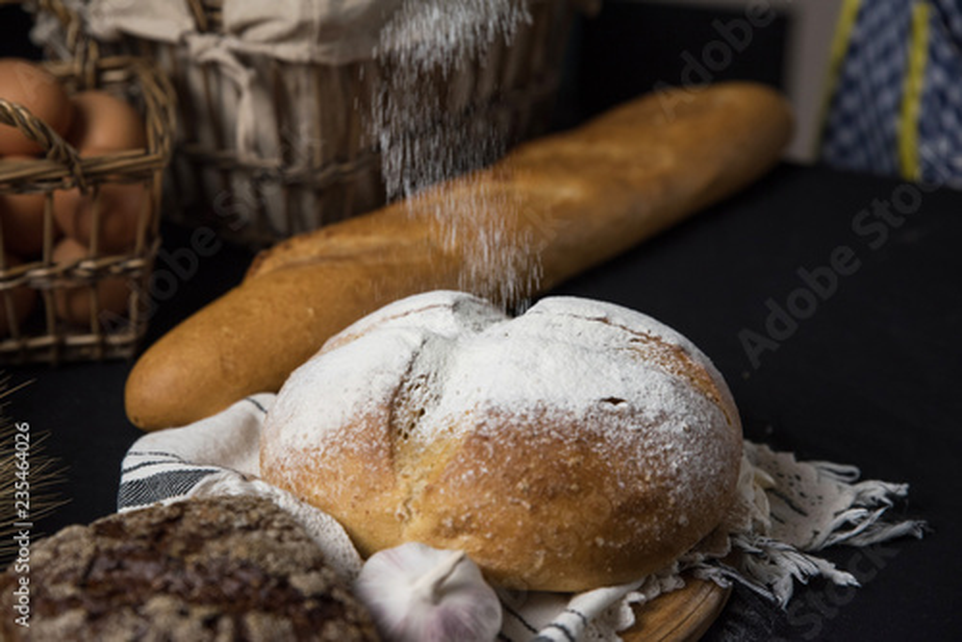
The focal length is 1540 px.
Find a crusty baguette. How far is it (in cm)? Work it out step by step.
Position in the image: (410, 256)
Endpoints: (127, 383), (785, 106)
Span in pixels = √((785 − 127)² + (383 − 106)²) = 714 px
Real span ≈ 42.2 cm
Distance from the camera = focal length × real span / span in pixels = 1540 × 42.2 / 714 = 91.0 cm
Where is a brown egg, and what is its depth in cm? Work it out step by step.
Position in the image: (83, 295)
Endpoints: (54, 248), (116, 314)
Span in pixels = √((116 − 54)² + (314 − 248)²) = 91 px
Real span ≈ 4.7 cm
Distance from the camera = focal length × real span / span in pixels = 1540 × 4.7 / 91 = 79.5 cm
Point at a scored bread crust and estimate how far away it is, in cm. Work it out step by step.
Position in the image: (512, 439)
Endpoints: (270, 416), (739, 458)
Span in pixels = √((739 − 270)² + (458 − 416)²) = 471 px
Real span ≈ 19.2 cm
Distance from the camera = focal length × real span / span in pixels = 1540 × 19.2 / 471 = 62.8 cm
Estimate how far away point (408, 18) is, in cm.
85.9
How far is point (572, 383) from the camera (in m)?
0.630
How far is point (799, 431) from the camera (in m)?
0.782
